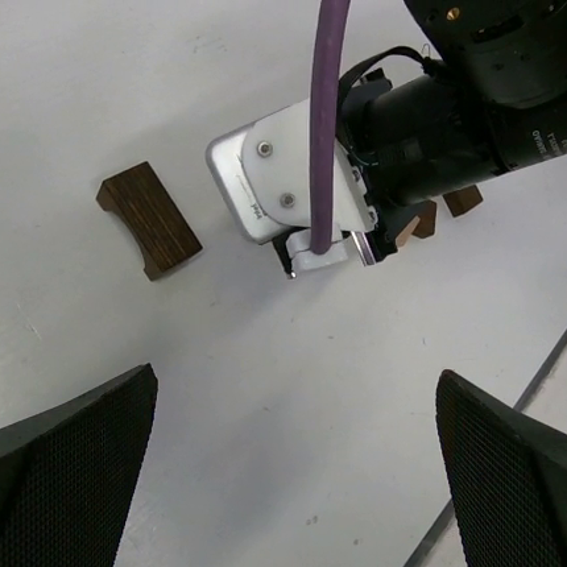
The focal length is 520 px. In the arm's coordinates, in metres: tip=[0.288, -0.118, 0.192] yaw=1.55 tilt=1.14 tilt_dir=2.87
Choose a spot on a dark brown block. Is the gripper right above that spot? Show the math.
Dark brown block: at (135, 195)
Spot straight below the gripper: (155, 395)
Gap right in the image ≈ -0.026 m
Gap up in the image ≈ 0.110 m
Image right, in the arm's axes = (cos(yaw), sin(yaw)) = (cos(1.55), sin(1.55)) = (0.021, 1.000)
Image up, in the arm's axes = (-sin(yaw), cos(yaw)) = (-1.000, 0.021)
Move = gap right × image right + gap up × image up = -0.026 × (0.021, 1.000) + 0.110 × (-1.000, 0.021) = (-0.111, -0.024) m
Target = tip + move = (0.288, -0.118) + (-0.111, -0.024) = (0.177, -0.142) m
Length of the move = √((-0.111)² + (-0.024)²) = 0.114 m
Lined up (within 0.02 m)? 0.114 ≥ 0.02, so no
